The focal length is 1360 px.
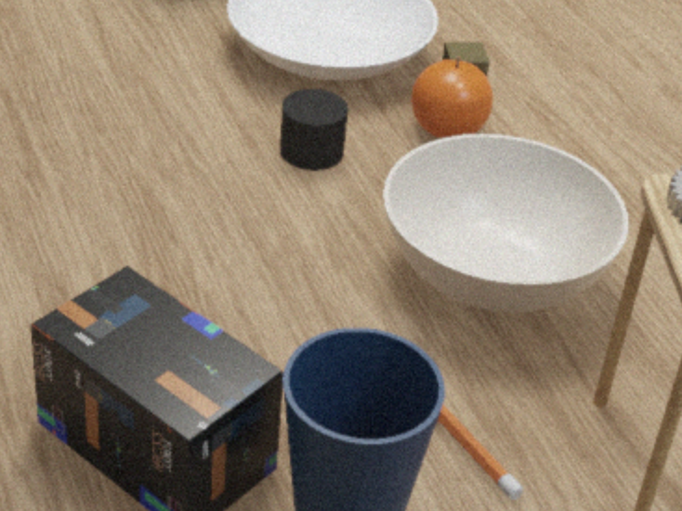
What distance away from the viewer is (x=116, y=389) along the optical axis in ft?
2.315

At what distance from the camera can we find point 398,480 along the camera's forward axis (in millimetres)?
685

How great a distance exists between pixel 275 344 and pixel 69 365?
16.2cm

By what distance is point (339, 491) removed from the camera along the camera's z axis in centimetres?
68.4

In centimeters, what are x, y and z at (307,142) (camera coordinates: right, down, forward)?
(-2.4, -8.2, 98.1)

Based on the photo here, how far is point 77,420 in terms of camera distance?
751 mm

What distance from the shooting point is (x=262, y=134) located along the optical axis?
1.027 meters

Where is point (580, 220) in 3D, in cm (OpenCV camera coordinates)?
(16.3, -2.4, 92.9)

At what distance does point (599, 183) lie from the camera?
91.8 centimetres

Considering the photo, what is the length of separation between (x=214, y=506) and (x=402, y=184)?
0.280m

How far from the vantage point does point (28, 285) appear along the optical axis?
875 millimetres

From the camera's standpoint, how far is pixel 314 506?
0.703 meters

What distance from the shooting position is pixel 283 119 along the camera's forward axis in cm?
98.7

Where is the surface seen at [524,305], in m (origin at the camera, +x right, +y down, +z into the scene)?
(0.114, 0.031, 0.847)

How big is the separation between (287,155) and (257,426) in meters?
0.314
